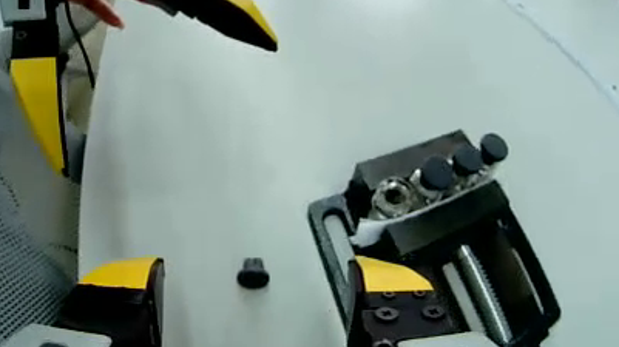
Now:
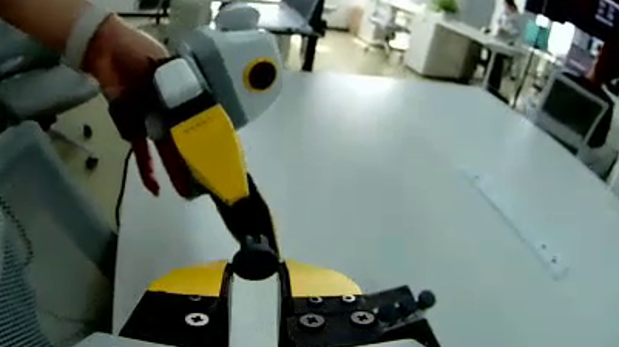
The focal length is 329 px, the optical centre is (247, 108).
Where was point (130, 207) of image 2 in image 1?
[102, 102]
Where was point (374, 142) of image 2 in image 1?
out of view
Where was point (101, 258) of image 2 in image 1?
[72, 169]
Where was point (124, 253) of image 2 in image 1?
[91, 159]
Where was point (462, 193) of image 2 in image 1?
[509, 24]
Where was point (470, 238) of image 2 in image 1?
[530, 75]
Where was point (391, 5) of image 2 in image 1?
out of view
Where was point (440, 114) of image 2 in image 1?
out of view
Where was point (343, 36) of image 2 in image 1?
out of view
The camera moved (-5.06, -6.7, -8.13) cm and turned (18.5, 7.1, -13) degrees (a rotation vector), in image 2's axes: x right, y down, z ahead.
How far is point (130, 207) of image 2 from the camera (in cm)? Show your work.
In image 1: (102, 102)
Lens distortion: too large to triangulate
Depth ≈ 36.6 cm
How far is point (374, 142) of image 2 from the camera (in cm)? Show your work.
In image 1: out of view, so can't triangulate
Depth ≈ 58.2 cm
